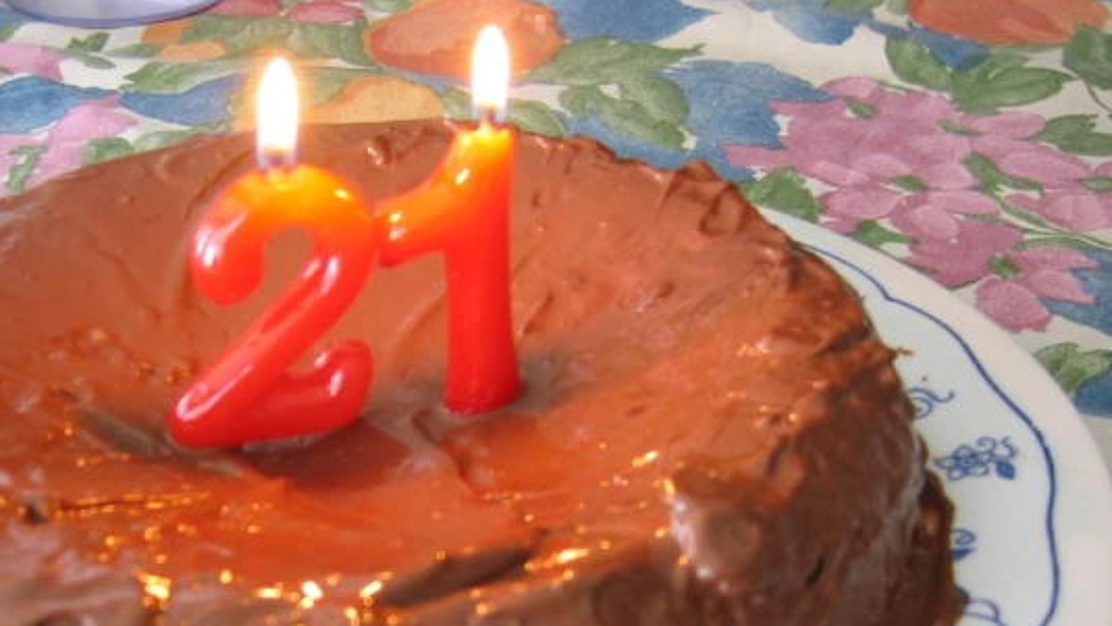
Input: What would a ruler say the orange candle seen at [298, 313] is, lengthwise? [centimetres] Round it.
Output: 8 cm
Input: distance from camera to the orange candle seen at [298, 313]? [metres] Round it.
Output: 0.47 m
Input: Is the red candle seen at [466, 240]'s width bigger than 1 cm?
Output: Yes
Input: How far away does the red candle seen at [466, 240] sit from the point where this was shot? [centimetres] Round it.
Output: 47 cm
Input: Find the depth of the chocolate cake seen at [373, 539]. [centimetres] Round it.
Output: 43 cm
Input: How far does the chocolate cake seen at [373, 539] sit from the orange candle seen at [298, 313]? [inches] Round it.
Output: 2 in
